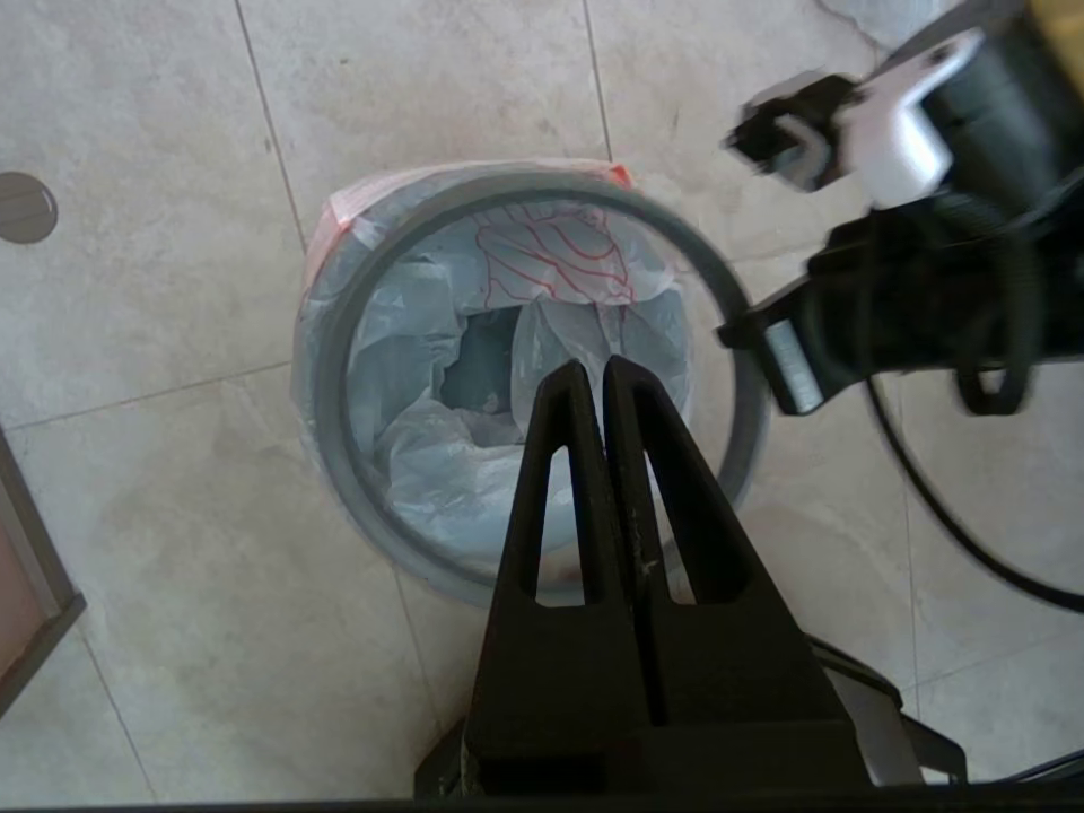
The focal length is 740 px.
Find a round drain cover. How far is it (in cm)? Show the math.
Position in the image: (17, 201)
Edge pixels: (18, 173), (18, 242)
Apparent span = 242 - 173 = 69 px
Physical span ≈ 5.8 cm
Distance from the camera = focal length × physical span / apparent span = 740 × 5.8 / 69 = 62.2 cm
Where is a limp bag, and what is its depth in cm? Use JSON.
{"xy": [533, 289], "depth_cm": 52.3}
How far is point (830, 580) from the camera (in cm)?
88.9
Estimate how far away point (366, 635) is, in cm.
77.9
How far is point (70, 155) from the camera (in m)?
0.63
